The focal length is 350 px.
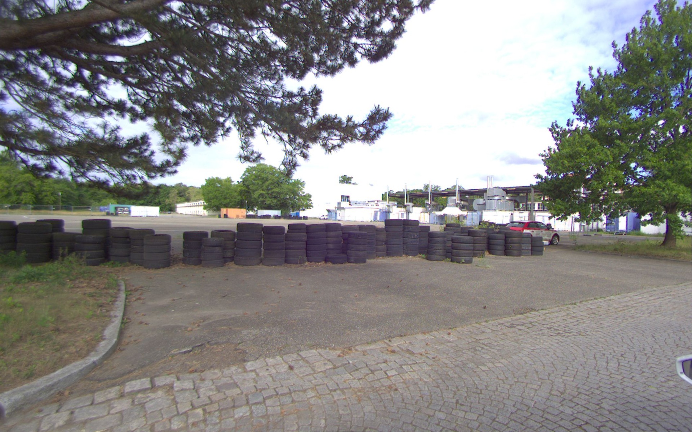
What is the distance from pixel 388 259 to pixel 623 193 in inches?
580

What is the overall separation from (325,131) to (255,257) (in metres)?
5.21

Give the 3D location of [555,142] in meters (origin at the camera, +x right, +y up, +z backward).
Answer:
(11.50, 4.09, -19.70)

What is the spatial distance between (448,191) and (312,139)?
3028 inches

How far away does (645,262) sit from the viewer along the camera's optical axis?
1291 cm

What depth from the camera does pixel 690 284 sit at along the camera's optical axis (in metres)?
9.00

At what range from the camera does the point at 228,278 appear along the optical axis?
7.66 meters

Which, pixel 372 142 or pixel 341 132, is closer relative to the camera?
pixel 341 132

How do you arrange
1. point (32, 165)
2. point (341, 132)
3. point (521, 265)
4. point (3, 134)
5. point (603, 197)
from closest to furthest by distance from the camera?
point (341, 132) → point (3, 134) → point (32, 165) → point (521, 265) → point (603, 197)

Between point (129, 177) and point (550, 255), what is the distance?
1534 centimetres

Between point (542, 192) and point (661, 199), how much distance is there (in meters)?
5.28

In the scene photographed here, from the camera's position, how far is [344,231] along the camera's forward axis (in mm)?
11413

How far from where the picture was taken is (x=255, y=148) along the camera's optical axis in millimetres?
6685

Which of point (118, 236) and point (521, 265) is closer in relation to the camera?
point (118, 236)

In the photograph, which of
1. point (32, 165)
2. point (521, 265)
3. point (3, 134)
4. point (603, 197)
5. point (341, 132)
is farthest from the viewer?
point (603, 197)

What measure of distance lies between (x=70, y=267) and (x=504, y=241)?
1459 centimetres

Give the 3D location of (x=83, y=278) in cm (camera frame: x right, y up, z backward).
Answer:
(-463, -100, -621)

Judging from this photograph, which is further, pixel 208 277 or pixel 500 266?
pixel 500 266

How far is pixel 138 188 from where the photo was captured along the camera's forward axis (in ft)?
35.8

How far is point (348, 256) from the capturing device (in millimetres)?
10919

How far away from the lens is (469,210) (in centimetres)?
6583

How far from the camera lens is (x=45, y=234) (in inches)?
366

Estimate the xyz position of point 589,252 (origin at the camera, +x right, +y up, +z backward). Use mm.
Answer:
(10998, -1500, -16218)
